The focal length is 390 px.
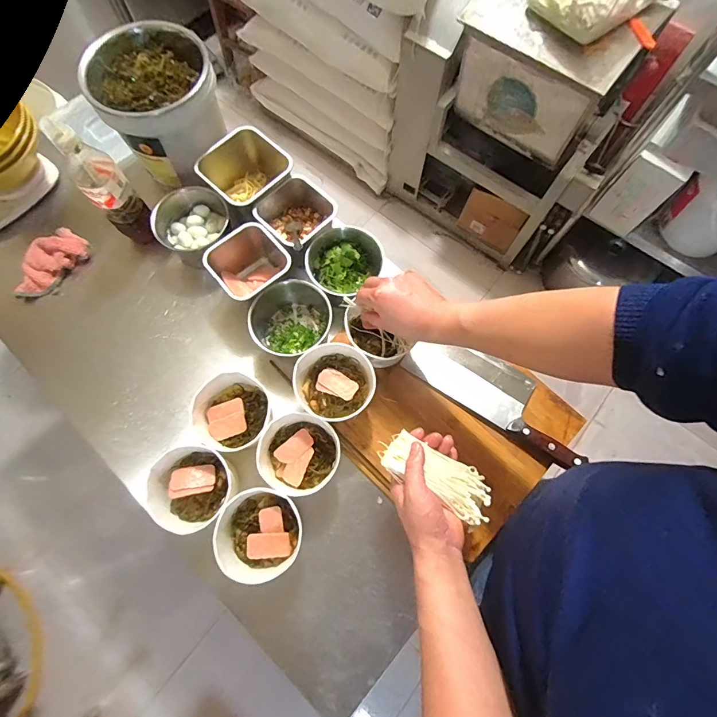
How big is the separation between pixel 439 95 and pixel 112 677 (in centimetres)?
213.4

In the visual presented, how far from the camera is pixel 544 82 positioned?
101.2cm

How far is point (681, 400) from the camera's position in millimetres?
315

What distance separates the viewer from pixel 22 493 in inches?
54.13

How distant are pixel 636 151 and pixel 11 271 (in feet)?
5.093

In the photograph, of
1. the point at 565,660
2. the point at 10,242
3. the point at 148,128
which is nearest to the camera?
the point at 565,660

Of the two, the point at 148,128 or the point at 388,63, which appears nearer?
the point at 148,128

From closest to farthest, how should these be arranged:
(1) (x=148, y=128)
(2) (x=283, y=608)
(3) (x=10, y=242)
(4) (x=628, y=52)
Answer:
1. (2) (x=283, y=608)
2. (1) (x=148, y=128)
3. (3) (x=10, y=242)
4. (4) (x=628, y=52)

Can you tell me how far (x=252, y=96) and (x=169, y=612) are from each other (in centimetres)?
220.2

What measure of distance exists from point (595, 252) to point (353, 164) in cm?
107.1

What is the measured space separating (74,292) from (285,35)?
1312 mm

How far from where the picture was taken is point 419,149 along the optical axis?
1.477 meters

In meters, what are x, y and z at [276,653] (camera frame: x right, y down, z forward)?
(-0.117, 0.419, 0.554)

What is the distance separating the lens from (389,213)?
5.737 ft

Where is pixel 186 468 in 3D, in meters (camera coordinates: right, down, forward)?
(-0.259, 0.167, 0.588)

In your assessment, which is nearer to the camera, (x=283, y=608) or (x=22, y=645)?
(x=283, y=608)

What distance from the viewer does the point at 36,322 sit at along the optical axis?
70.0 centimetres

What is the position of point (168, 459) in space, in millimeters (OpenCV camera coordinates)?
(-279, 148, 570)

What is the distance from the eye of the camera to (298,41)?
4.687 feet

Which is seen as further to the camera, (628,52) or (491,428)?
(628,52)

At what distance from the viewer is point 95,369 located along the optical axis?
0.673 metres

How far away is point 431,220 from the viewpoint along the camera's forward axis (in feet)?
5.766

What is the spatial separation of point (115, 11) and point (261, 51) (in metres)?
0.562
